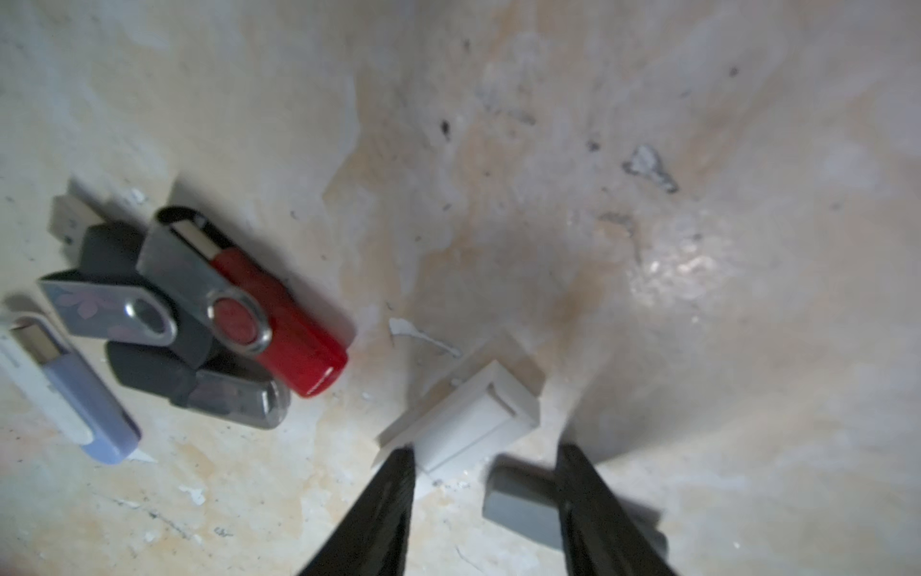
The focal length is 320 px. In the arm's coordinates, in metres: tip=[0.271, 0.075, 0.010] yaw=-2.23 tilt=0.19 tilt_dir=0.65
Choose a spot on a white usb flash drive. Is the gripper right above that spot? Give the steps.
White usb flash drive: at (463, 413)
Going straight down, the gripper lands at: (471, 467)
Error right in the image ≈ -0.001 m
Error up in the image ≈ 0.022 m
Image right, in the arm's axes = (cos(yaw), sin(yaw)) = (cos(-2.23), sin(-2.23)) = (-0.612, -0.790)
Image up, in the arm's axes = (-sin(yaw), cos(yaw)) = (0.790, -0.612)
Move = error right × image right + error up × image up = -0.001 × (-0.612, -0.790) + 0.022 × (0.790, -0.612) = (0.018, -0.013) m
Goal = tip + move = (0.271, 0.075) + (0.018, -0.013) = (0.289, 0.062) m
Distance to move = √(0.018² + (-0.013)²) = 0.022 m
Lined up (within 0.02 m)? 0.022 ≥ 0.02, so no
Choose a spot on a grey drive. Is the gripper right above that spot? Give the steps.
Grey drive: at (523, 504)
Going straight down, the gripper lands at: (471, 467)
Error right in the image ≈ 0.017 m
Error up in the image ≈ -0.010 m
Image right, in the arm's axes = (cos(yaw), sin(yaw)) = (cos(-2.23), sin(-2.23)) = (-0.612, -0.790)
Image up, in the arm's axes = (-sin(yaw), cos(yaw)) = (0.790, -0.612)
Move = error right × image right + error up × image up = 0.017 × (-0.612, -0.790) + (-0.010) × (0.790, -0.612) = (-0.018, -0.007) m
Goal = tip + move = (0.271, 0.075) + (-0.018, -0.007) = (0.253, 0.068) m
Distance to move = √((-0.018)² + (-0.007)²) = 0.019 m
Lined up (within 0.02 m)? 0.019 < 0.02, so yes
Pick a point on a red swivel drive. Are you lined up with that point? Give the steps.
Red swivel drive: at (279, 318)
Going straight down, the gripper lands at: (471, 467)
Error right in the image ≈ -0.048 m
Error up in the image ≈ 0.044 m
Image right, in the arm's axes = (cos(yaw), sin(yaw)) = (cos(-2.23), sin(-2.23)) = (-0.612, -0.790)
Image up, in the arm's axes = (-sin(yaw), cos(yaw)) = (0.790, -0.612)
Move = error right × image right + error up × image up = -0.048 × (-0.612, -0.790) + 0.044 × (0.790, -0.612) = (0.064, 0.011) m
Goal = tip + move = (0.271, 0.075) + (0.064, 0.011) = (0.335, 0.086) m
Distance to move = √(0.064² + 0.011²) = 0.065 m
Lined up (within 0.02 m)? 0.065 ≥ 0.02, so no
